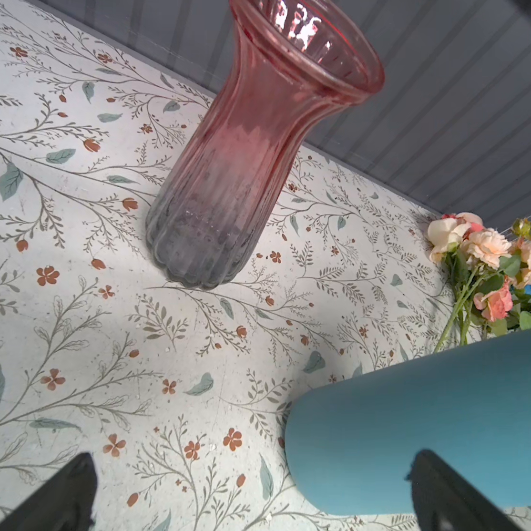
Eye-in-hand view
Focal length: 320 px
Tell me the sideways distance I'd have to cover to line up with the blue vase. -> Maybe 0.114 m to the right.
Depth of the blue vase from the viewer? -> Approximately 0.153 m.
